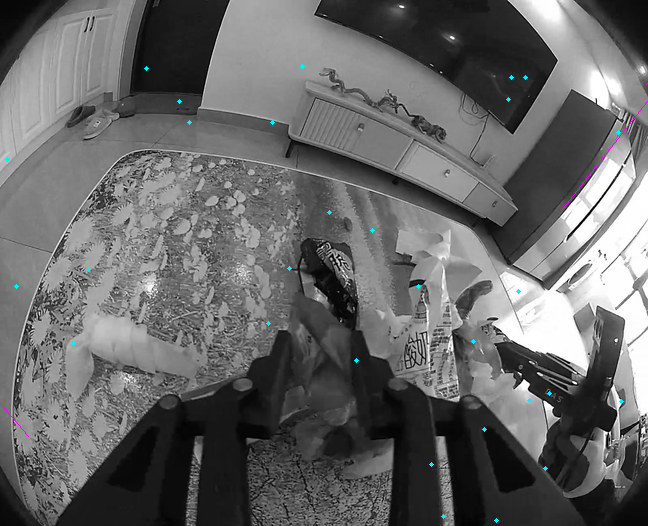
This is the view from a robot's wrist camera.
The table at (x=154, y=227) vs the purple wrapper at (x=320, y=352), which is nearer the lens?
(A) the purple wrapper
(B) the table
A
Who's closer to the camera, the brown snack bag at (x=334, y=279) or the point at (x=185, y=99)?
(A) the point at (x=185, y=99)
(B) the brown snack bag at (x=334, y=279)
B
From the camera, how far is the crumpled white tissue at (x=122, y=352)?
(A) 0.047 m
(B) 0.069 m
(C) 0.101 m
C
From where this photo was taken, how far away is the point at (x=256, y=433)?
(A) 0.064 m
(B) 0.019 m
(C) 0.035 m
A
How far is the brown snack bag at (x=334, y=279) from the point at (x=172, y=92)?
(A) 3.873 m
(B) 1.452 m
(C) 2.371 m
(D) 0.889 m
C
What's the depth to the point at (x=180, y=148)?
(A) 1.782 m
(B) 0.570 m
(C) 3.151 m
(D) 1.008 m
D
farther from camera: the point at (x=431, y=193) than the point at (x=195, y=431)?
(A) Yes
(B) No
A
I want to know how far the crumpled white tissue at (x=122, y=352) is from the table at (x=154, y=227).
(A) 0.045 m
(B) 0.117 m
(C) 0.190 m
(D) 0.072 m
B
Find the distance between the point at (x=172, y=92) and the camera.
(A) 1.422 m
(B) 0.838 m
A
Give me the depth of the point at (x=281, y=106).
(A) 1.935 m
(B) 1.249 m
B
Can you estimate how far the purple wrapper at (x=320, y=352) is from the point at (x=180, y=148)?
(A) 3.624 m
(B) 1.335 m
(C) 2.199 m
B
